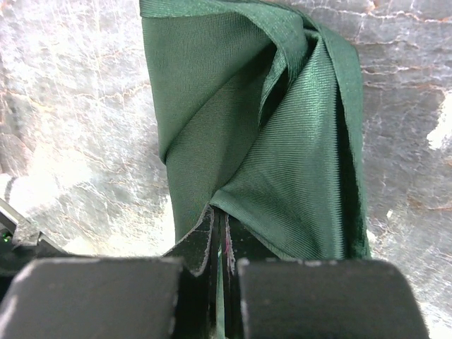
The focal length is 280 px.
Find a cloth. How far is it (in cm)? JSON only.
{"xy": [256, 86], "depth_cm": 11.8}
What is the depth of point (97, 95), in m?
0.18
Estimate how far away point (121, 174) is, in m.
0.20
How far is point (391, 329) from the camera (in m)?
0.03
